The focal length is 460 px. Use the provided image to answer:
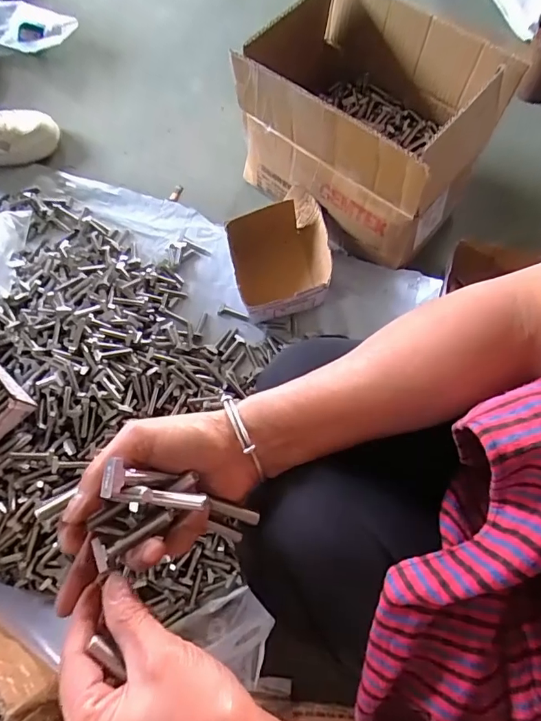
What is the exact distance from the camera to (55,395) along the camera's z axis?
0.67 m

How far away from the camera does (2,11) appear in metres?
0.98

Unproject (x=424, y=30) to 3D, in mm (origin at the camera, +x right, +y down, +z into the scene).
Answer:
(244, -525, 704)

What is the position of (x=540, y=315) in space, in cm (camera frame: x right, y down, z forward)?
(17.3, -2.9, 28.6)

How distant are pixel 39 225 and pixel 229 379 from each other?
48.8 centimetres

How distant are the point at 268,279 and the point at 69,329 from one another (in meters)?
0.35

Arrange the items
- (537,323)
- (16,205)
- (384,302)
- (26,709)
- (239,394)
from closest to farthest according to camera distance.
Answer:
(537,323) → (26,709) → (239,394) → (384,302) → (16,205)

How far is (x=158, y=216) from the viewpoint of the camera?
34.12 inches

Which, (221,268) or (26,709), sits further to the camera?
(221,268)

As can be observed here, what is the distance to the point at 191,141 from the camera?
92.9cm

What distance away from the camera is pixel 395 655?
260 mm

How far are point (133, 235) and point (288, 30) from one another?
1.401 feet

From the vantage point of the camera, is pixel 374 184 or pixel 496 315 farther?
pixel 374 184

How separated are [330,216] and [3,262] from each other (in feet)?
1.83

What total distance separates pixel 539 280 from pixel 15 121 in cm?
96.0

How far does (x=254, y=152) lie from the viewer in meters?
0.77

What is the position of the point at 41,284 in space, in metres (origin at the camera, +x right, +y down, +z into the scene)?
(-0.381, -0.128, 0.768)

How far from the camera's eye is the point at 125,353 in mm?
692

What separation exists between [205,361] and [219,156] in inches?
18.63

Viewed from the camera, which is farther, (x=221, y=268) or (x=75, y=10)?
(x=75, y=10)

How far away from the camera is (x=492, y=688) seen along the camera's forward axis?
266 millimetres

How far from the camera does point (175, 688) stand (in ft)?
0.73

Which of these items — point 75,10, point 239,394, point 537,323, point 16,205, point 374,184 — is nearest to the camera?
point 537,323
